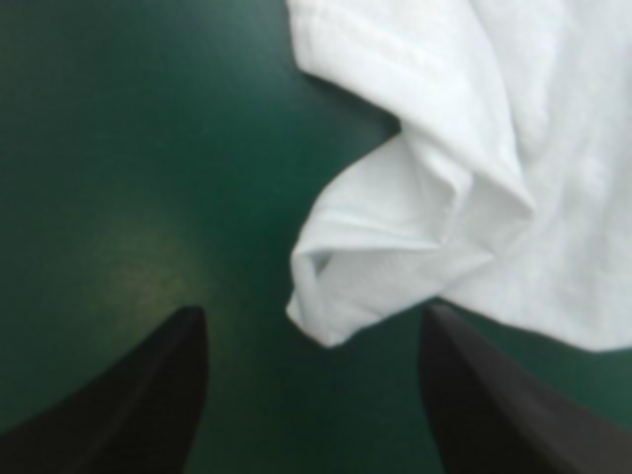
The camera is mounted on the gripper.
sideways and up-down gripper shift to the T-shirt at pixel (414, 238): 31mm right and 10mm up.
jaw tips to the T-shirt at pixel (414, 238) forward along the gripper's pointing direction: 40mm.
